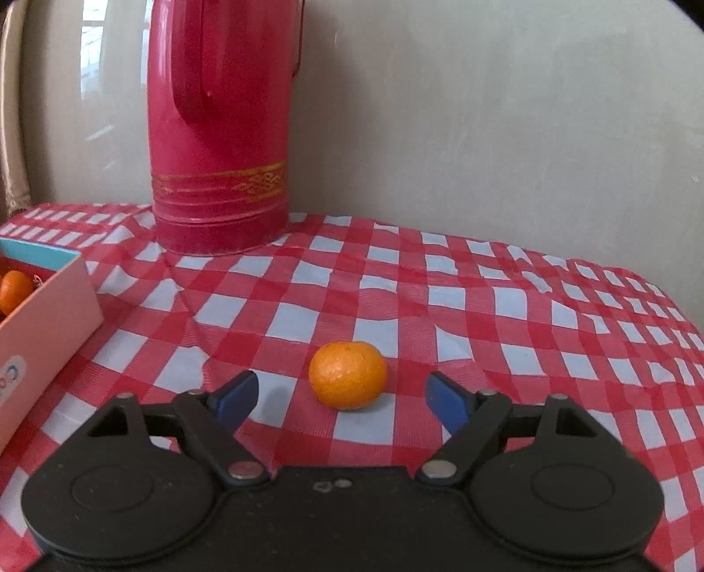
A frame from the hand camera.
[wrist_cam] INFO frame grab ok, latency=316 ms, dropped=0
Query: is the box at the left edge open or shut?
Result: It's open at the top.
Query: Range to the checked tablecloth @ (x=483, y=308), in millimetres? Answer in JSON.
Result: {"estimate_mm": 245}
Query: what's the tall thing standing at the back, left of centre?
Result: It's a red flask or jug with a handle and a gold decorative band.
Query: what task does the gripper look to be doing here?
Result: Probably picking up an orange fruit.
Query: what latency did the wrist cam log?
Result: The logged latency was 316 ms.
